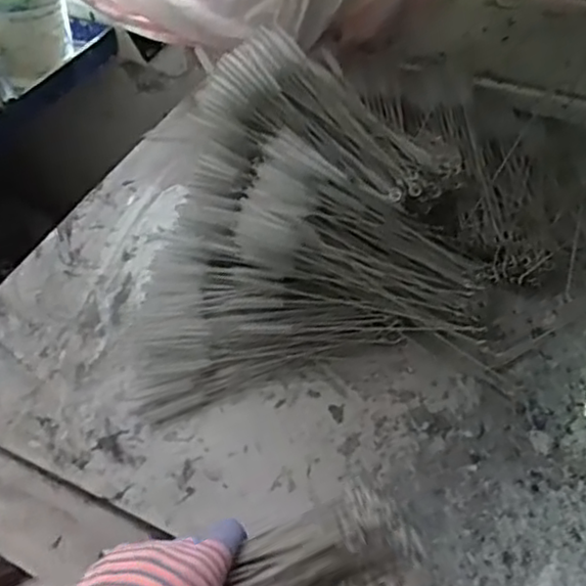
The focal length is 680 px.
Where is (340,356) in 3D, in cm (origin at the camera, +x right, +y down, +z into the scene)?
(4.3, 5.8, 62.9)

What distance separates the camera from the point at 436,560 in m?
0.521

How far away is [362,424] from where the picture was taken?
59.6cm

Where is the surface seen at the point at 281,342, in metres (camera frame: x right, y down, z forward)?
(-0.010, 0.045, 0.623)

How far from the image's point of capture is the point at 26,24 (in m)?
0.872

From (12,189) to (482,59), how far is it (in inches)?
38.30

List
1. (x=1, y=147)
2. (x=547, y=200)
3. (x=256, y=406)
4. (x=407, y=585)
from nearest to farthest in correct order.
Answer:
(x=407, y=585)
(x=256, y=406)
(x=547, y=200)
(x=1, y=147)

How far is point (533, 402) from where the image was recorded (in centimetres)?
60.7

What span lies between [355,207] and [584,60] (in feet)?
0.992

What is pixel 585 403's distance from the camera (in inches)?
23.90

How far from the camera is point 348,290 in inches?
25.67

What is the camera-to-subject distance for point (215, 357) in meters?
0.628

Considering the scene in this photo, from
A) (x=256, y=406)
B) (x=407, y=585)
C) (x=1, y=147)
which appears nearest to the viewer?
(x=407, y=585)

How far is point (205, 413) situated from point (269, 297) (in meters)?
0.123

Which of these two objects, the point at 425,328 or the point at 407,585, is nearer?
the point at 407,585

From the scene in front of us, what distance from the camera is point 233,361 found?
61.7 cm

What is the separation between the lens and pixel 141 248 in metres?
0.722

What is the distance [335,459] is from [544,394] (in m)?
0.198

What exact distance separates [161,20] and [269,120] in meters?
0.267

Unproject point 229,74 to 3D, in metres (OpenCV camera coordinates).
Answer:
(-0.064, -0.219, 0.682)

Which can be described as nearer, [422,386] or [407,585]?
[407,585]

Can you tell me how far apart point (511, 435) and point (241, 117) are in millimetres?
392

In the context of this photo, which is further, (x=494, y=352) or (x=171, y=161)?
(x=171, y=161)
